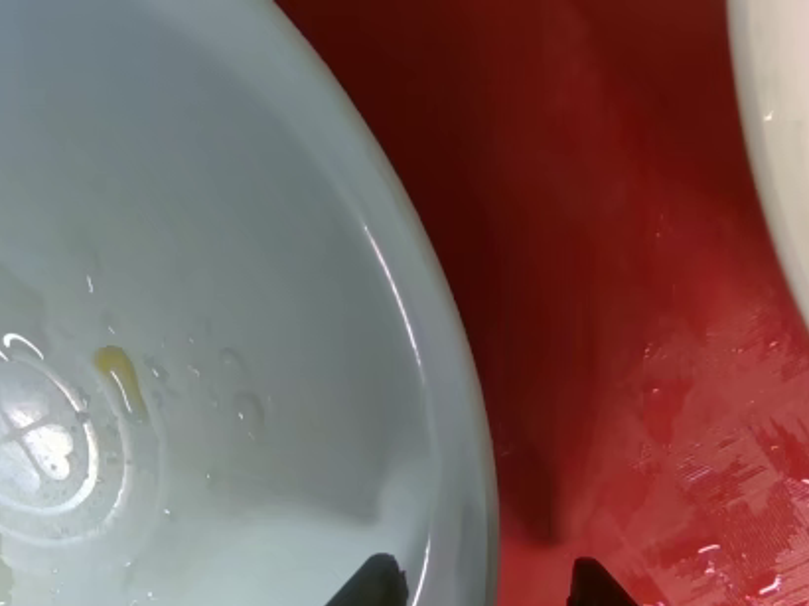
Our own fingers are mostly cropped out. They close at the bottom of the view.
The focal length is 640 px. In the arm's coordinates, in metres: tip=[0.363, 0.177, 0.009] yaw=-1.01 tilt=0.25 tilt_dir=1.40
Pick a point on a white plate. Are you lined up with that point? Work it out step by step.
White plate: pixel (172, 423)
Going straight down, the gripper lands at: (491, 548)
Error right in the image ≈ -0.058 m
Error up in the image ≈ 0.016 m
Image right, in the arm's axes = (cos(yaw), sin(yaw)) = (cos(-1.01), sin(-1.01)) = (0.532, -0.847)
Image up, in the arm's axes = (-sin(yaw), cos(yaw)) = (0.847, 0.532)
Move = error right × image right + error up × image up = -0.058 × (0.532, -0.847) + 0.016 × (0.847, 0.532) = (-0.017, 0.058) m
New position = tip + move = (0.363, 0.177) + (-0.017, 0.058) = (0.346, 0.235) m
Length of the move = √((-0.017)² + 0.058²) = 0.060 m
Lined up (within 0.02 m)? 0.060 ≥ 0.02, so no
